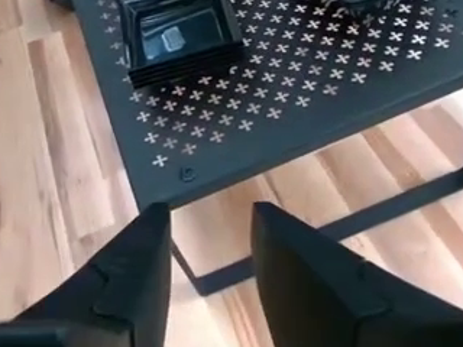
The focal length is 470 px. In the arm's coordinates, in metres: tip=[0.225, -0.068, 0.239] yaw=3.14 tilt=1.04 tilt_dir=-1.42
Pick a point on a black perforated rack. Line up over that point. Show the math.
Black perforated rack: pixel (353, 38)
Going straight down, the gripper lands: below the image
Offset right in the image ≈ 0.069 m
Offset up in the image ≈ 0.150 m
Image right, in the arm's axes = (cos(yaw), sin(yaw)) = (cos(3.14), sin(3.14)) = (-1.000, 0.002)
Image up, in the arm's axes = (-sin(yaw), cos(yaw)) = (-0.002, -1.000)
Move = offset right × image right + offset up × image up = 0.069 × (-1.000, 0.002) + 0.150 × (-0.002, -1.000) = (-0.069, -0.150) m
New position = tip + move = (0.225, -0.068) + (-0.069, -0.150) = (0.156, -0.218) m
Distance to move = √((-0.069)² + (-0.150)²) = 0.165 m
Already lined up (within 0.02 m)? 0.165 ≥ 0.02, so no
